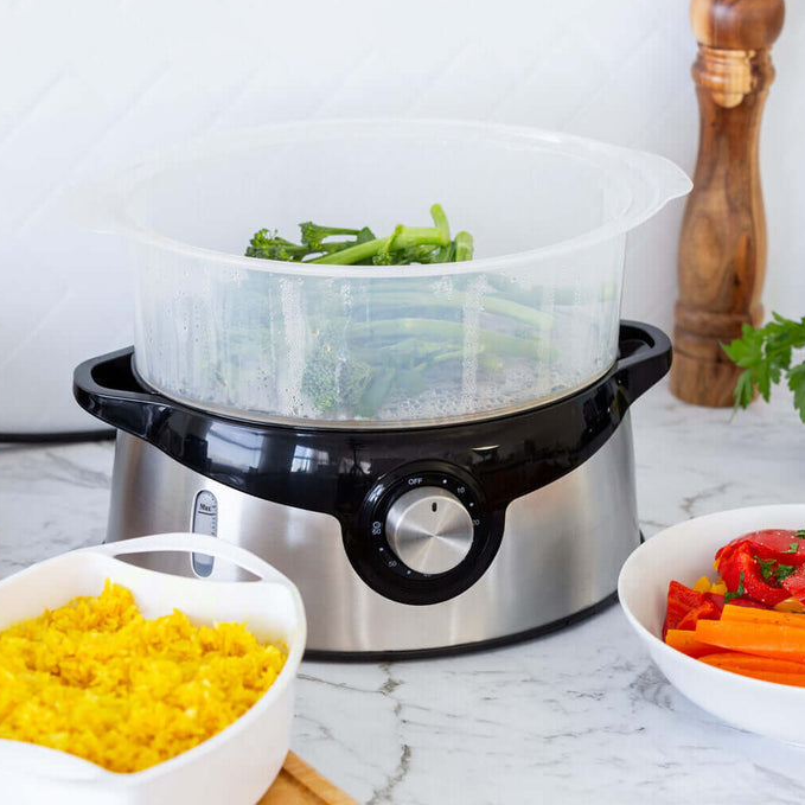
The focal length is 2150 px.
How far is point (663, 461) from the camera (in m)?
1.419
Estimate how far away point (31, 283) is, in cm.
137.5
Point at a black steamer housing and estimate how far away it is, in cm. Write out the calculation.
Pixel: (393, 505)
Opposite edges: (112, 490), (633, 521)
Span in pixels = √((633 − 112)² + (521 − 490)²) = 522 px
Physical span ≈ 27.6 cm
Distance = focal length × physical span / span in pixels = 2150 × 27.6 / 522 = 113.7 cm
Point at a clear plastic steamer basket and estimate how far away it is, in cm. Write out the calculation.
Pixel: (384, 310)
Opposite edges: (138, 289), (687, 187)
Span in pixels = √((687 − 138)² + (289 − 187)²) = 558 px
Physical span ≈ 29.8 cm
Distance = focal length × physical span / span in pixels = 2150 × 29.8 / 558 = 114.8 cm
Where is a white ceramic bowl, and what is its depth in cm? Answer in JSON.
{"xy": [799, 702], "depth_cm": 104.0}
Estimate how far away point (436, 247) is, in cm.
119.5
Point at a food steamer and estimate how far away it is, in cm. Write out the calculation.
Pixel: (429, 352)
Opposite edges: (136, 311), (628, 439)
Span in pixels = √((628 − 136)² + (439 − 311)²) = 508 px
Physical span ≈ 26.9 cm
Distance = focal length × physical span / span in pixels = 2150 × 26.9 / 508 = 113.8 cm
